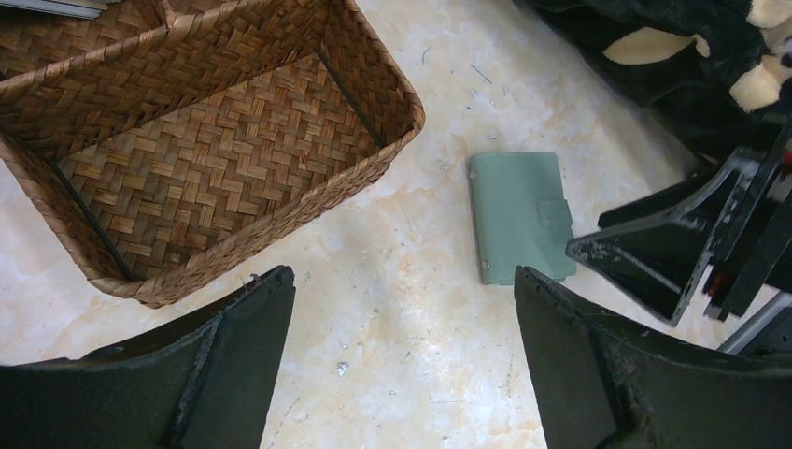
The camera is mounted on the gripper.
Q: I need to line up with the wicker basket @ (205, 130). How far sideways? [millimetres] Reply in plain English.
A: The off-center distance of the wicker basket from the gripper centerline is 133 mm to the left.
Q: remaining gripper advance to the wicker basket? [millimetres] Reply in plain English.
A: Counting only the direction the gripper points, the wicker basket is ahead of the jaw tips by 141 mm.
